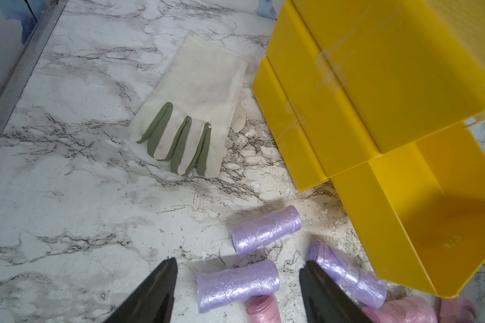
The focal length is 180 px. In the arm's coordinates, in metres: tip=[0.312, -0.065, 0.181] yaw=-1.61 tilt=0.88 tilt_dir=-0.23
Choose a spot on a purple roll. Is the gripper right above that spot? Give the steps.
Purple roll: pixel (226, 286)
Going straight down, the gripper lands at: (209, 253)
Offset right in the image ≈ 0.019 m
Offset up in the image ≈ -0.033 m
Image right, in the arm's axes = (cos(yaw), sin(yaw)) = (cos(-1.61), sin(-1.61)) = (-0.039, -0.999)
Image up, in the arm's axes = (-sin(yaw), cos(yaw)) = (0.999, -0.039)
Move = offset right × image right + offset up × image up = 0.019 × (-0.039, -0.999) + (-0.033) × (0.999, -0.039) = (-0.034, -0.018) m
Target = tip + move = (0.312, -0.065) + (-0.034, -0.018) = (0.278, -0.083) m
Length of the move = √((-0.034)² + (-0.018)²) = 0.038 m
Lined up (within 0.02 m)? 0.038 ≥ 0.02, so no
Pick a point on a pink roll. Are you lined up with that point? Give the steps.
Pink roll: pixel (264, 310)
Going straight down, the gripper lands at: (209, 253)
Offset right in the image ≈ 0.064 m
Offset up in the image ≈ -0.057 m
Image right, in the arm's axes = (cos(yaw), sin(yaw)) = (cos(-1.61), sin(-1.61)) = (-0.039, -0.999)
Image up, in the arm's axes = (-sin(yaw), cos(yaw)) = (0.999, -0.039)
Move = offset right × image right + offset up × image up = 0.064 × (-0.039, -0.999) + (-0.057) × (0.999, -0.039) = (-0.059, -0.062) m
Target = tip + move = (0.312, -0.065) + (-0.059, -0.062) = (0.253, -0.127) m
Length of the move = √((-0.059)² + (-0.062)²) = 0.086 m
Lined up (within 0.02 m)? 0.086 ≥ 0.02, so no
